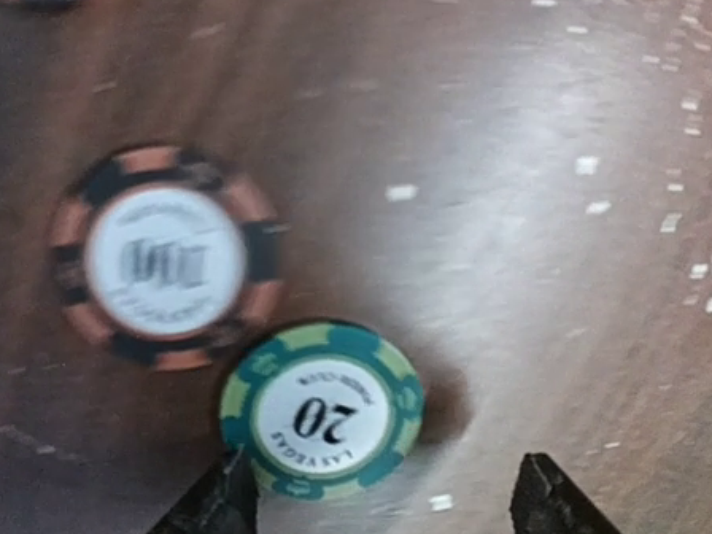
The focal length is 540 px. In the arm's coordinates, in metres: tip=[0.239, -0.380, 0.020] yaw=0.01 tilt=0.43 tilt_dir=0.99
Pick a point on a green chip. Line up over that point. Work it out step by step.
Green chip: at (325, 402)
Spot straight below the gripper: (376, 463)
Error right in the image: about -0.010 m
Error up in the image: about 0.016 m
Image right, in the arm's axes = (cos(yaw), sin(yaw)) = (cos(0.01), sin(0.01)) = (1.000, 0.010)
Image up, in the arm's axes = (-sin(yaw), cos(yaw)) = (-0.010, 1.000)
Move = error right * image right + error up * image up = -0.010 * (1.000, 0.010) + 0.016 * (-0.010, 1.000) = (-0.010, 0.016) m
New position = tip + move = (0.239, -0.380) + (-0.010, 0.016) = (0.229, -0.364) m
Length of the move = sqrt((-0.010)^2 + 0.016^2) = 0.019 m
Already lined up (within 0.02 m)? 0.019 < 0.02, so yes
